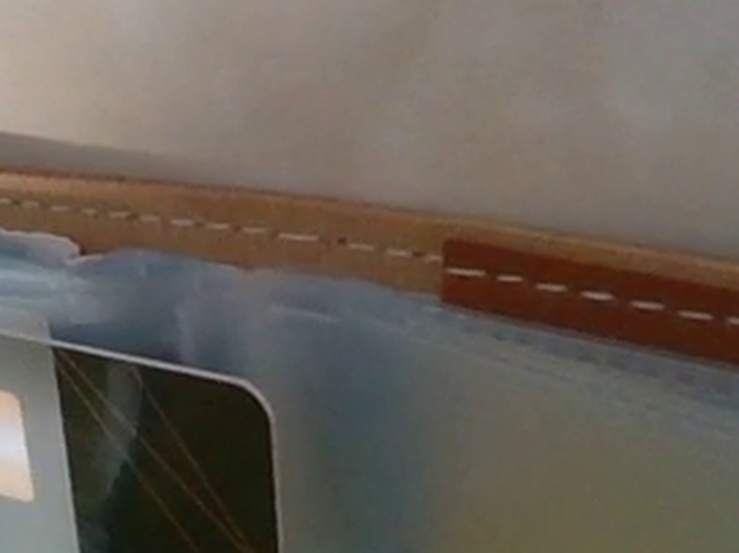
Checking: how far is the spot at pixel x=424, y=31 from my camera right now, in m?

0.074 m.

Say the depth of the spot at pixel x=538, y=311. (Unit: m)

0.077 m.

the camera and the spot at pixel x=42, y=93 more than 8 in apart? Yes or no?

No.

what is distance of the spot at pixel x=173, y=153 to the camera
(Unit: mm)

86 mm.

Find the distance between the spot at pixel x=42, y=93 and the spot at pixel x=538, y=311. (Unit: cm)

4.5 cm.

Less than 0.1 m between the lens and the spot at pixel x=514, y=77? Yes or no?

Yes.

